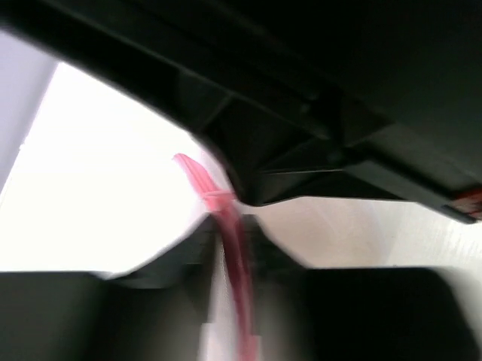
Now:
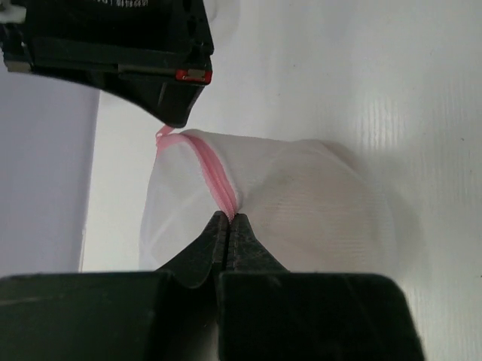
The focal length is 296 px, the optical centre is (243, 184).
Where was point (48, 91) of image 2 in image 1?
out of view
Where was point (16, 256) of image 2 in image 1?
out of view
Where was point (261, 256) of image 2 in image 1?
on the gripper
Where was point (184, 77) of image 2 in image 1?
moved
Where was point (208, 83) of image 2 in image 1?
moved
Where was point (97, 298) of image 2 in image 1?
on the gripper
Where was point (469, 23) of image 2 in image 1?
out of view
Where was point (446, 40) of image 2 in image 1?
out of view
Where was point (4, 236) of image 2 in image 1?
out of view
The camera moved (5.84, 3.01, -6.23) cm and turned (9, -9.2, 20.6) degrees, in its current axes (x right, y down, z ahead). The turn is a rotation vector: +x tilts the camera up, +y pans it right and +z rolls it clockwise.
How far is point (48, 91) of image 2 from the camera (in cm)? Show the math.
In image 1: out of view, so can't triangulate
Depth ≈ 57.3 cm
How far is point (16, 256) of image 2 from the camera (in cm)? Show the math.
In image 1: out of view, so can't triangulate
Depth ≈ 51.3 cm
